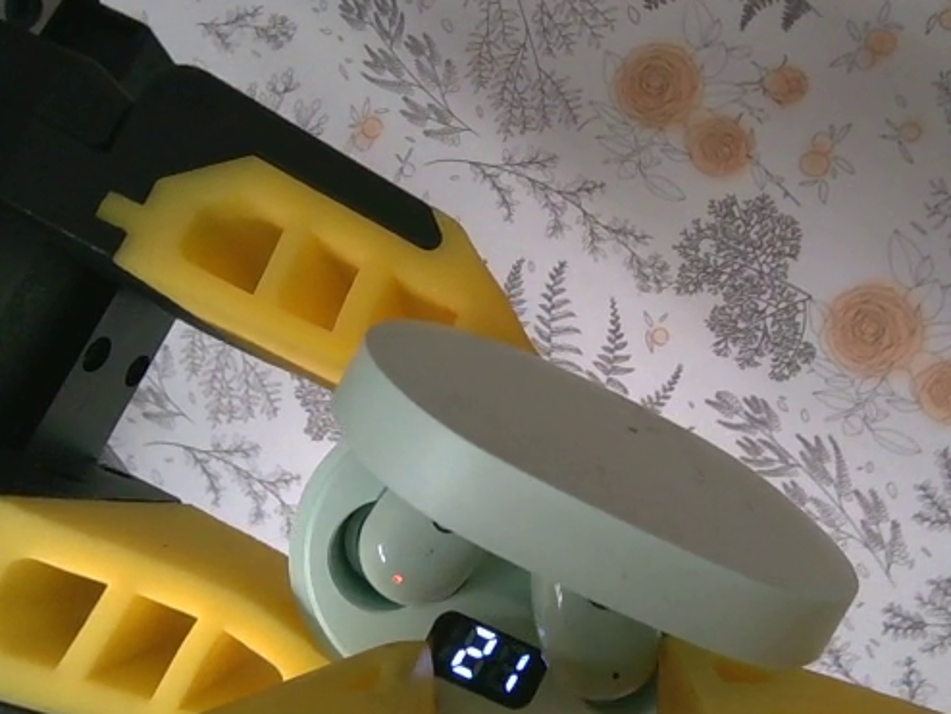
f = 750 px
Tell me how far into the scene the earbud at (605,655) sits, measured from the camera.
Answer: 89 mm.
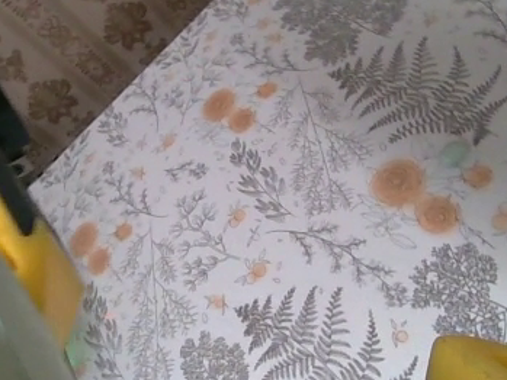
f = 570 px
Tell me how far into the scene the lid at (19,367) sits, measured from the camera.
Answer: 87 mm.
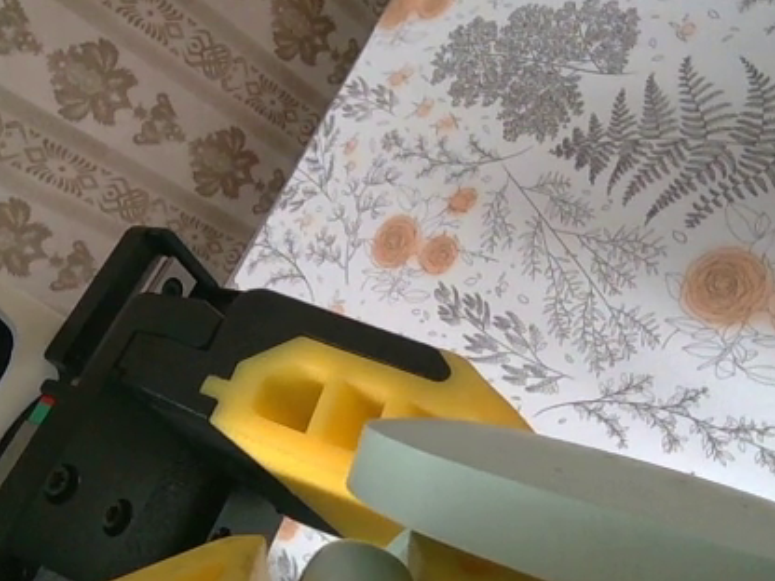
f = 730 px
Tell me how far into the scene the lid at (699,555) sits, measured from the camera.
Answer: 60 mm.
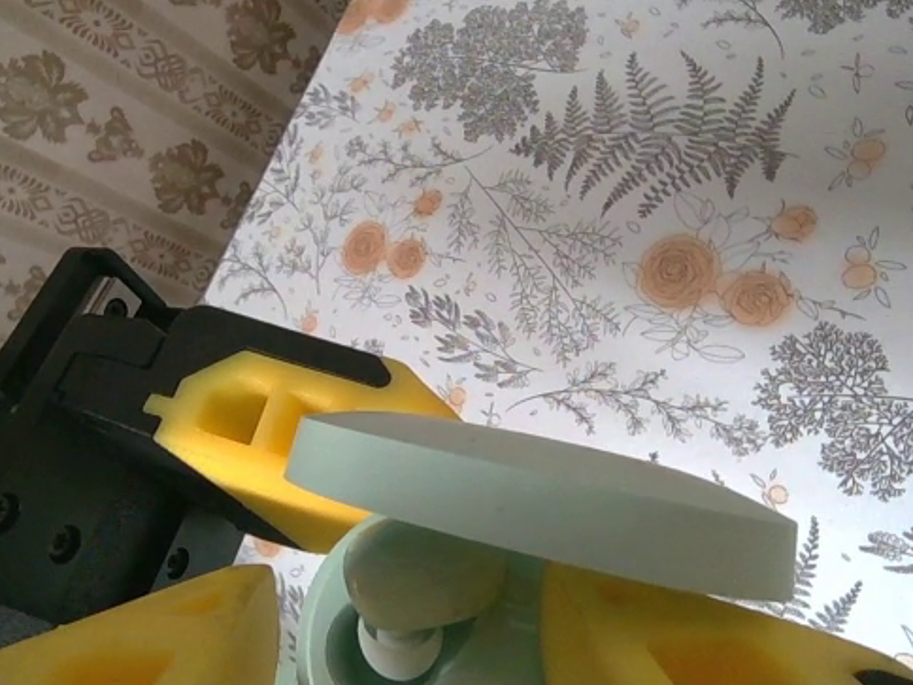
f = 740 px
Tell me how far into the scene the earbud at (417,580) sits, measured from the camera.
Answer: 96 mm.
